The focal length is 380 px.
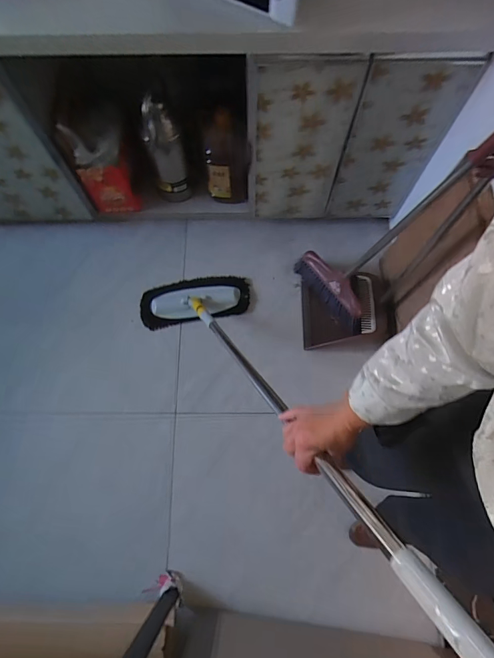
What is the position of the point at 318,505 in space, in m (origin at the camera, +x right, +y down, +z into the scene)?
(0.222, 0.546, 1.186)

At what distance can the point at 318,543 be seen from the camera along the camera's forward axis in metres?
1.153

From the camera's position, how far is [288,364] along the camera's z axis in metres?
1.354

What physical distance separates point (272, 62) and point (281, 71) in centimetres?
2.9

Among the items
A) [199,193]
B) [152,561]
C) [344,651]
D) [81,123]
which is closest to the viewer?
[344,651]

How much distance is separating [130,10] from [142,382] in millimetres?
1028

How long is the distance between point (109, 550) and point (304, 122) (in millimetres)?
1332

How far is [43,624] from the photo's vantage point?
1.022 metres

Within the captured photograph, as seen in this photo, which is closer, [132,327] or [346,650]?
[346,650]

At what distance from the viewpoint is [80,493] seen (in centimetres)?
118.7

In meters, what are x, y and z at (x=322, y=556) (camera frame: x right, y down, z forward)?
(0.223, 0.677, 1.139)

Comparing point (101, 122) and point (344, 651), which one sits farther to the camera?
point (101, 122)

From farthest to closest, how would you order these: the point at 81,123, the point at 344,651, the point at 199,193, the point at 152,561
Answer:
the point at 199,193
the point at 81,123
the point at 152,561
the point at 344,651

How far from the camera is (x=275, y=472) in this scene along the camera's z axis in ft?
4.025

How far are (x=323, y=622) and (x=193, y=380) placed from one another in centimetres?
80.4

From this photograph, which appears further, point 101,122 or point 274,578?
point 101,122

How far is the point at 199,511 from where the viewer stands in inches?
46.68

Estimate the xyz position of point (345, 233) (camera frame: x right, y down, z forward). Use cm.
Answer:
(39.4, -38.1, 153.4)

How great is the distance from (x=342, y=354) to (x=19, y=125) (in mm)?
1219

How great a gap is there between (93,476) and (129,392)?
0.279 meters

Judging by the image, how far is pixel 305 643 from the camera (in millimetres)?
899

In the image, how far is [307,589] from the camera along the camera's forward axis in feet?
3.640

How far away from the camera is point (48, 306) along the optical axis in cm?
195.6
